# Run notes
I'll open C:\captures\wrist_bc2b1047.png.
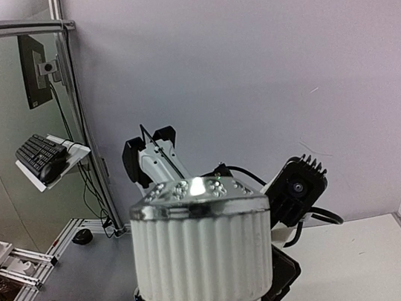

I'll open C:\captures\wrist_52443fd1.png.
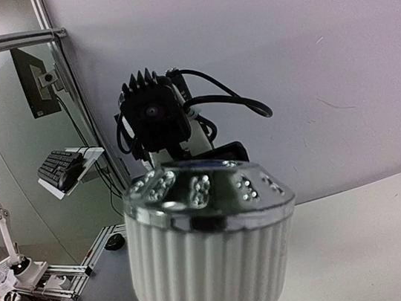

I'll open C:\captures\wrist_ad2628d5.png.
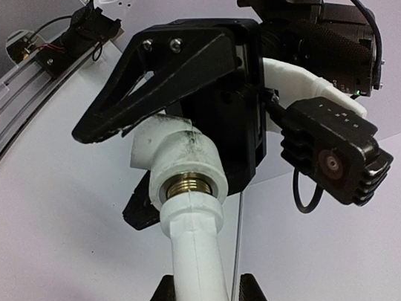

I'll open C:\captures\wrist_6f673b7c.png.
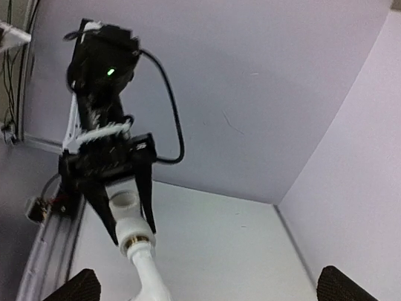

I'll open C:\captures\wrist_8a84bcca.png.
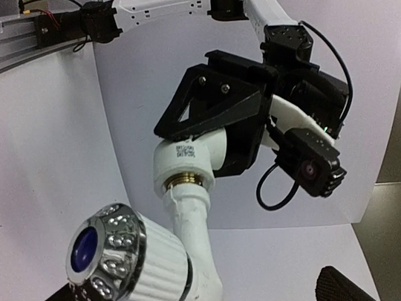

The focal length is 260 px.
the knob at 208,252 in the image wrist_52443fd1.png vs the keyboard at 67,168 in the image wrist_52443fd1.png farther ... keyboard
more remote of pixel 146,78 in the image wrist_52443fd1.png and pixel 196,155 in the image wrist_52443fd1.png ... pixel 196,155 in the image wrist_52443fd1.png
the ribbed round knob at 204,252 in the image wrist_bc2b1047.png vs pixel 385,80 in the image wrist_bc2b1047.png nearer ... ribbed round knob at 204,252 in the image wrist_bc2b1047.png
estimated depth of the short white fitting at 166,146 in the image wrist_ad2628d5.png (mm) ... 122
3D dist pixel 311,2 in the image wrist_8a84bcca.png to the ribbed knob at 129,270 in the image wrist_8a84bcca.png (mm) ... 745
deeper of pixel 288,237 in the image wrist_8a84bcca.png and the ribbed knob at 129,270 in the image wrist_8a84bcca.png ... pixel 288,237 in the image wrist_8a84bcca.png
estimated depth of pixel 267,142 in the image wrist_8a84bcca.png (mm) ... 219
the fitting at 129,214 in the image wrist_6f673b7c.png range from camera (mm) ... 244
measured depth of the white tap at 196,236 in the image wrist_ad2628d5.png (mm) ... 91
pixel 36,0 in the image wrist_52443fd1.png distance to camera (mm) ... 579
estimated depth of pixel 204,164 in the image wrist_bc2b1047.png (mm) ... 769
